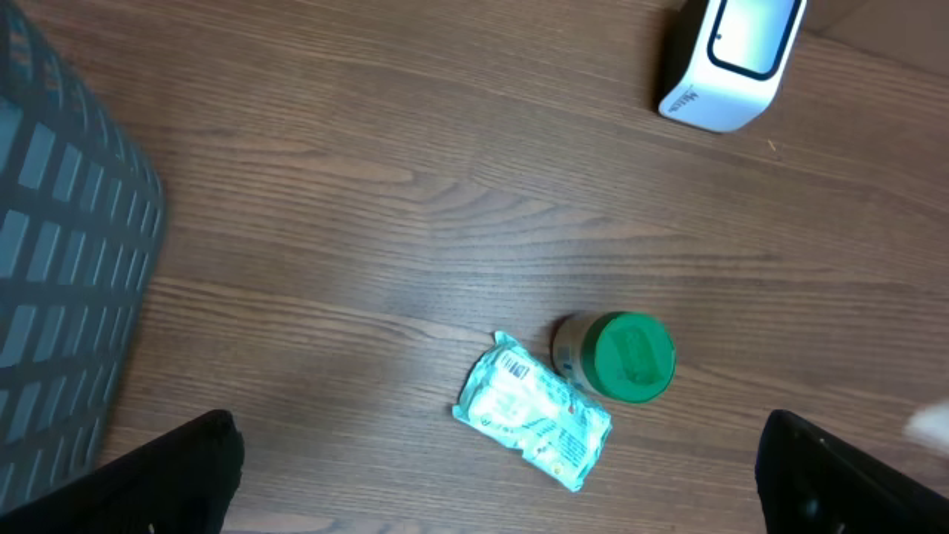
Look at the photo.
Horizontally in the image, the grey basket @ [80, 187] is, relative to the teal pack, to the left.
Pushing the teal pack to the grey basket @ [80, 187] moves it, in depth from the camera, closer
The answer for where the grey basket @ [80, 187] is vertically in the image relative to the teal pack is up.
